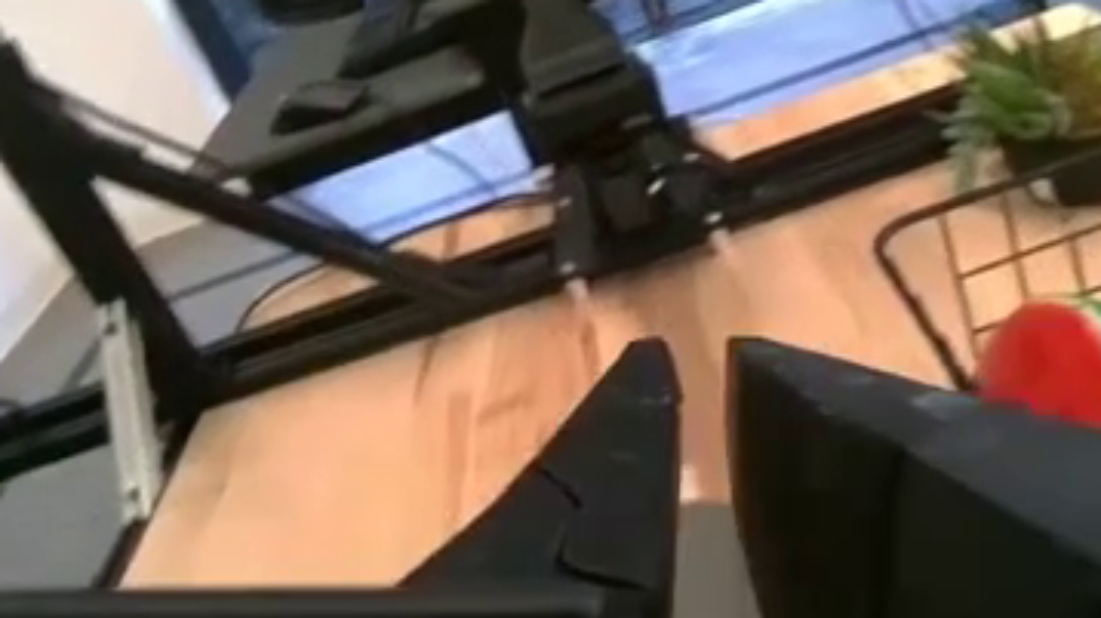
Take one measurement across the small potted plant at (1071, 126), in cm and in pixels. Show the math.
True span: about 9.4 cm
Opposite edges: (1062, 38), (1080, 203)
Apparent span = sqrt((1080 - 1062)^2 + (203 - 38)^2) = 166 px
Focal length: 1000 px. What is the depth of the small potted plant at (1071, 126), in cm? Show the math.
Depth = focal length * true span / apparent span = 1000 * 9.4 / 166 = 56.6 cm
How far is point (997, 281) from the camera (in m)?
0.549
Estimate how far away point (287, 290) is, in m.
0.834
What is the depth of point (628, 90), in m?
0.674
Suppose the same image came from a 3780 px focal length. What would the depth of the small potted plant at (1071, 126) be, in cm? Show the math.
Depth = focal length * true span / apparent span = 3780 * 9.4 / 166 = 214.0 cm
